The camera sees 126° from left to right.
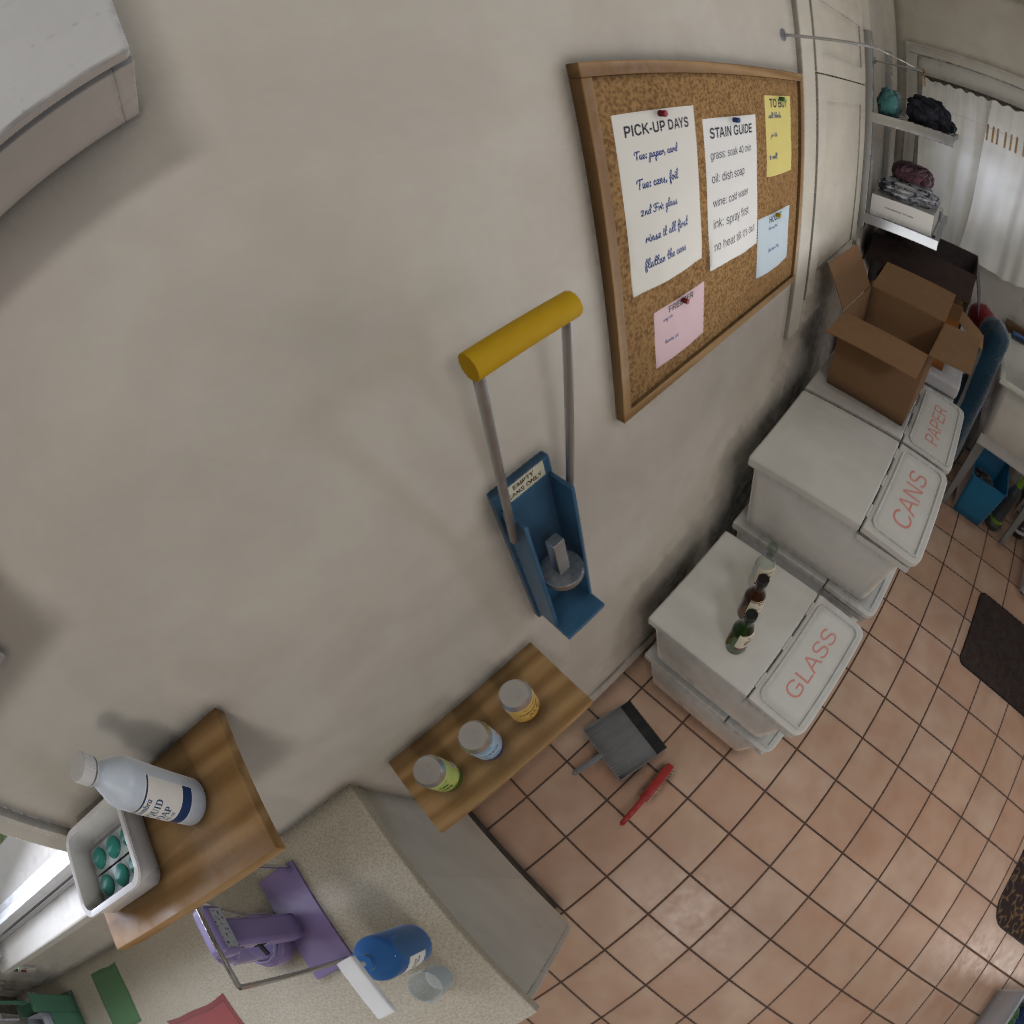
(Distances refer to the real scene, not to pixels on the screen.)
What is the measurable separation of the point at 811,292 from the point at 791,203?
409mm

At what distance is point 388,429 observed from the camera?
1.612 ft

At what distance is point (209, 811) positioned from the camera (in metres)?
0.409

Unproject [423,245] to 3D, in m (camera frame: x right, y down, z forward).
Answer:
(-0.086, -0.258, 0.397)

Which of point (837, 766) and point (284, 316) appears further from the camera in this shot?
point (837, 766)

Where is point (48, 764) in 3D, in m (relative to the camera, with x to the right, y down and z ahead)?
(-0.616, 0.336, 0.332)

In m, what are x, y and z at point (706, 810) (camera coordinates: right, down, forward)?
(0.696, 1.067, 1.335)

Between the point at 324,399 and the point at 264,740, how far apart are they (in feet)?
1.786

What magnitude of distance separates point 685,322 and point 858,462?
751 millimetres

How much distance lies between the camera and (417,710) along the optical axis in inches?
33.74

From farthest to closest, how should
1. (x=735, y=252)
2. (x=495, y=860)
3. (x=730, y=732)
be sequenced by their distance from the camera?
1. (x=730, y=732)
2. (x=495, y=860)
3. (x=735, y=252)

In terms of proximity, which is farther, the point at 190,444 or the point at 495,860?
the point at 495,860

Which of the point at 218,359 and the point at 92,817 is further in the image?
the point at 92,817

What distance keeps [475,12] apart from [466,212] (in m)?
0.226

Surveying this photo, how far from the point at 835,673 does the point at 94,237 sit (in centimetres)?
157.3

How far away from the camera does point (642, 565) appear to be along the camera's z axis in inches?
48.98

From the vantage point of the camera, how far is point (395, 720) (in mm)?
823

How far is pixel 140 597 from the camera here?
1.218 feet

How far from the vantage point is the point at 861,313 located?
1.167m

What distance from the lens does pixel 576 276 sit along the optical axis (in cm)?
54.5

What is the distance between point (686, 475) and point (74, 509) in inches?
46.68

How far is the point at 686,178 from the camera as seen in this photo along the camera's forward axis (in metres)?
0.543

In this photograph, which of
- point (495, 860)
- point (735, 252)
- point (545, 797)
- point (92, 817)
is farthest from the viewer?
point (545, 797)
